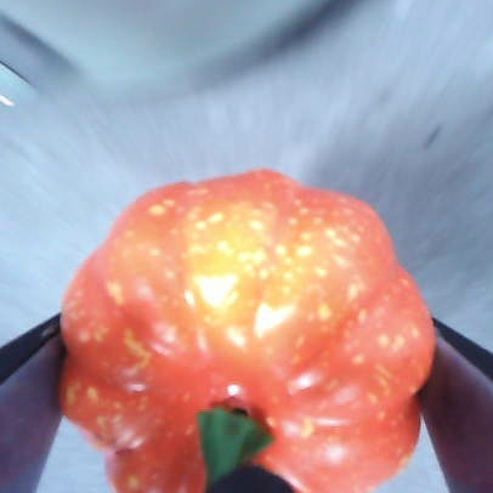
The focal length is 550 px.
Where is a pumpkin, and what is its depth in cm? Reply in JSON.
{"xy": [248, 332], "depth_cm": 9.0}
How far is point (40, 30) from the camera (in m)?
0.14
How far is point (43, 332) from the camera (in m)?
0.11
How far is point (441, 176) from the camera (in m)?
0.22
